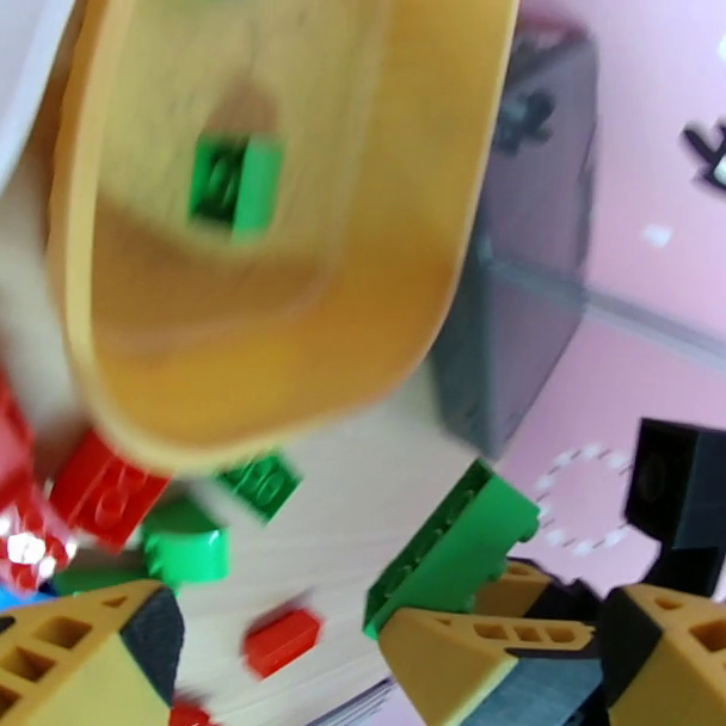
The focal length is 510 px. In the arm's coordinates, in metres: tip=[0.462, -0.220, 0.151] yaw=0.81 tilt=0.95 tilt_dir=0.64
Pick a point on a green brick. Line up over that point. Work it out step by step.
Green brick: at (460, 548)
Going straight down, the gripper lands at: (177, 464)
Gap right in the image ≈ 0.044 m
Gap up in the image ≈ -0.033 m
Image right, in the arm's axes = (cos(yaw), sin(yaw)) = (cos(0.81), sin(0.81)) = (0.689, 0.724)
Image up, in the arm's axes = (-sin(yaw), cos(yaw)) = (-0.724, 0.689)
Move = gap right * image right + gap up * image up = 0.044 * (0.689, 0.724) + (-0.033) * (-0.724, 0.689) = (0.054, 0.009) m
Target = tip + move = (0.462, -0.220) + (0.054, 0.009) = (0.516, -0.211) m
Length of the move = sqrt(0.054^2 + 0.009^2) = 0.055 m
Already lined up (within 0.02 m)? 0.055 >= 0.02, so no
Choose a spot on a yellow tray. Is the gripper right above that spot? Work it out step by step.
Yellow tray: at (210, 346)
Going straight down, the gripper lands at: (177, 464)
Gap right in the image ≈ 0.052 m
Gap up in the image ≈ -0.011 m, ignoring height (the point only appears above the landing spot because of the viewpoint)
Image right, in the arm's axes = (cos(yaw), sin(yaw)) = (cos(0.81), sin(0.81)) = (0.689, 0.724)
Image up, in the arm's axes = (-sin(yaw), cos(yaw)) = (-0.724, 0.689)
Move = gap right * image right + gap up * image up = 0.052 * (0.689, 0.724) + (-0.011) * (-0.724, 0.689) = (0.044, 0.030) m
Target = tip + move = (0.462, -0.220) + (0.044, 0.030) = (0.506, -0.190) m
Length of the move = sqrt(0.044^2 + 0.030^2) = 0.053 m
Lined up (within 0.02 m)? 0.053 >= 0.02, so no
